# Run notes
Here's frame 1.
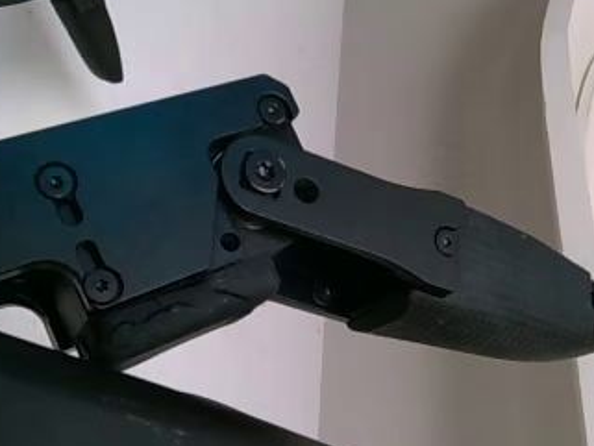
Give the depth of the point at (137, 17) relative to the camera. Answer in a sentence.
The camera is 480mm from the point at (137, 17).
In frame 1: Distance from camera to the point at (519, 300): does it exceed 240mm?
No.
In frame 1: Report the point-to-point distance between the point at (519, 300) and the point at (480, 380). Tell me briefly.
roughly 708mm
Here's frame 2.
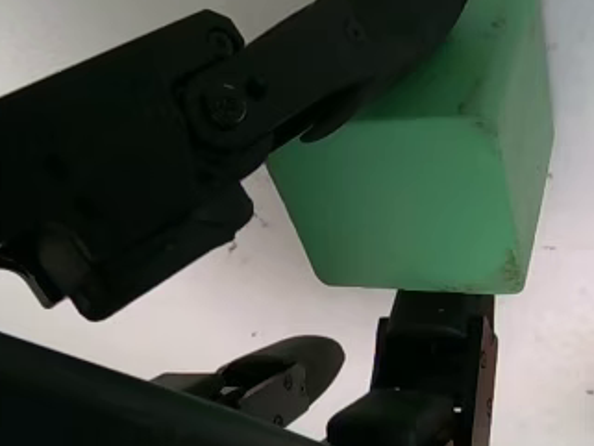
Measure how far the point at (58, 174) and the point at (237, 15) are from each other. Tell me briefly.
~114mm
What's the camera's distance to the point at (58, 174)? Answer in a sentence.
It's 81mm away.
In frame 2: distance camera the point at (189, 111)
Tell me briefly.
Around 90mm.
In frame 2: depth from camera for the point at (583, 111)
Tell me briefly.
Maybe 175mm.
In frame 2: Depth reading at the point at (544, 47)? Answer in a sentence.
I'd say 163mm.
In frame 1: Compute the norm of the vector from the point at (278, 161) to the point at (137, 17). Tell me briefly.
419mm or so.
